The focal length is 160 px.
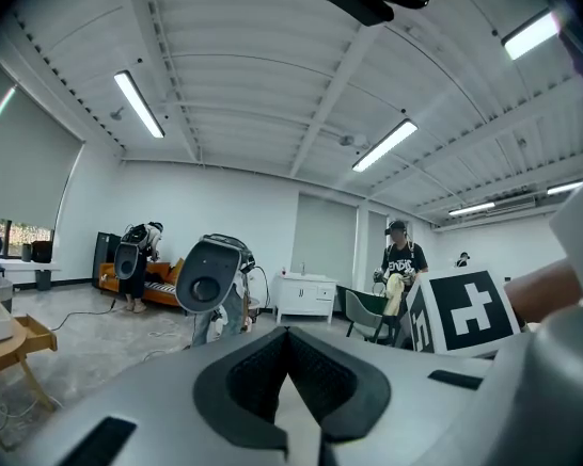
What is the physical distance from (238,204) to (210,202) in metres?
0.519

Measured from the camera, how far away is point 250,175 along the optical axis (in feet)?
10.004

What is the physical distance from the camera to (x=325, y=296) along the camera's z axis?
2.627 m

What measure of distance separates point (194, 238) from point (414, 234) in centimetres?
537.5

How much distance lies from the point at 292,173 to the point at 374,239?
8.023 ft

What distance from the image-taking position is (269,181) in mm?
3132

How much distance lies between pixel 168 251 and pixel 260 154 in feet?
7.891

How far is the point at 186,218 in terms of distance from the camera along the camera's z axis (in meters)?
2.637

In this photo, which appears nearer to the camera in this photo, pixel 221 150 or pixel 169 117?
pixel 169 117

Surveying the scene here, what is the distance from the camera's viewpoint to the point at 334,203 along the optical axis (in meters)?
3.519

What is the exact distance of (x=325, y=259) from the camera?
10.672ft

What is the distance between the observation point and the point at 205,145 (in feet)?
8.177

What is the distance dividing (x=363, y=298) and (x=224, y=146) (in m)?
3.497

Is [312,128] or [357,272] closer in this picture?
[312,128]

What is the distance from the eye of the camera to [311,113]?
1802 millimetres

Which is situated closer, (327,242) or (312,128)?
(312,128)

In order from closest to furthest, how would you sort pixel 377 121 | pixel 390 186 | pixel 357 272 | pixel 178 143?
pixel 377 121 → pixel 178 143 → pixel 390 186 → pixel 357 272

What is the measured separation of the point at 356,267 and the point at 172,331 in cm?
349.1

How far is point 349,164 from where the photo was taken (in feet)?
9.003

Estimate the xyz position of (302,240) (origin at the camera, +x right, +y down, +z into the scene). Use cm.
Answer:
(22.1, 14.6, 316.9)

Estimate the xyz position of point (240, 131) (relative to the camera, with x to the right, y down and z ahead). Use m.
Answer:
(-0.759, -1.555, 2.205)

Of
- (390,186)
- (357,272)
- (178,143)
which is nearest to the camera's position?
(178,143)

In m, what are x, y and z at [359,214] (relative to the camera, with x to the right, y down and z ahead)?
(1.592, -0.445, 3.639)
